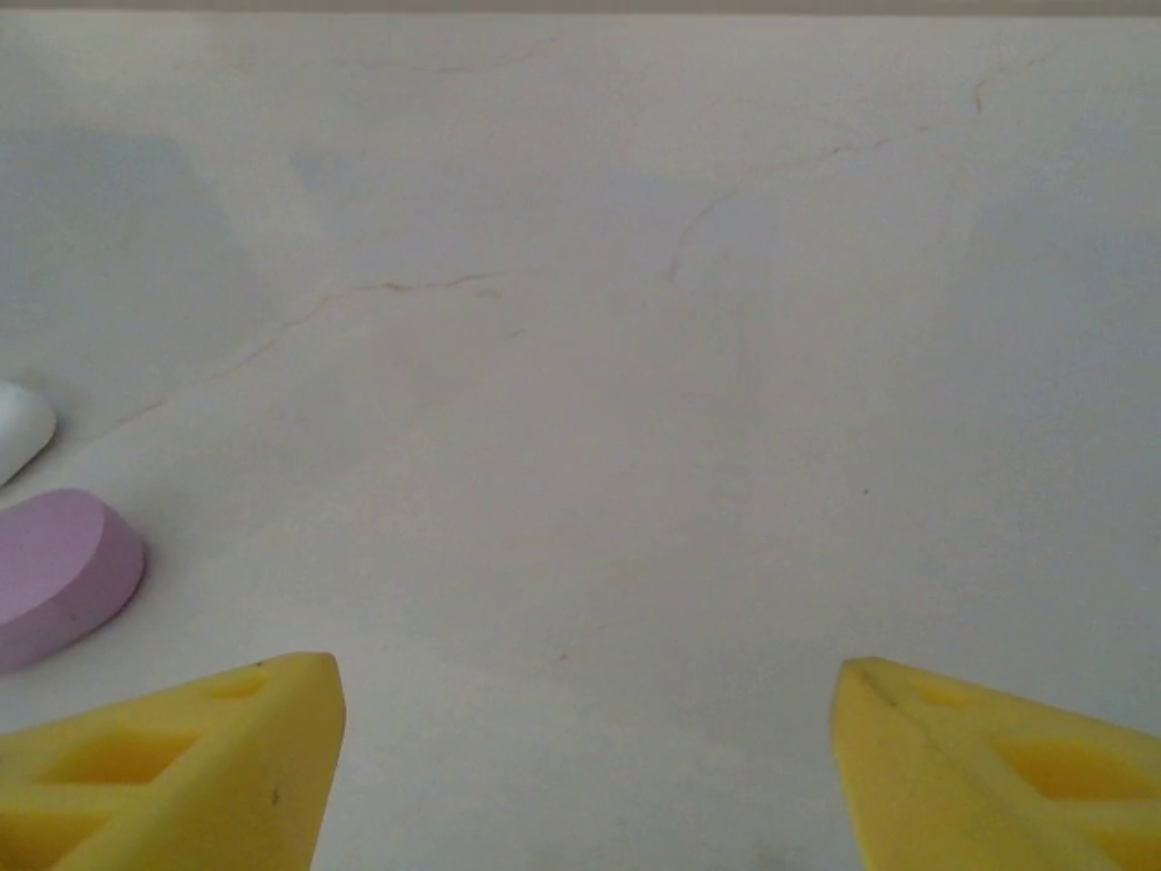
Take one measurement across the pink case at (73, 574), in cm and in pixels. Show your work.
Physical size ≈ 4.3 cm
Edges: (73, 489), (73, 641)
Size in pixels = 641 − 489 = 152 px
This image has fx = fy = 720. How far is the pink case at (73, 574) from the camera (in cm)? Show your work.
Depth = focal length × physical size / size in pixels = 720 × 4.3 / 152 = 20.4 cm
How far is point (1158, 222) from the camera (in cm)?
24.4
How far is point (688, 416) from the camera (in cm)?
22.1
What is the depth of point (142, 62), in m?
0.444
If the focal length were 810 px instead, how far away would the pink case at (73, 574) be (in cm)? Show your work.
Depth = focal length × physical size / size in pixels = 810 × 4.3 / 152 = 22.9 cm
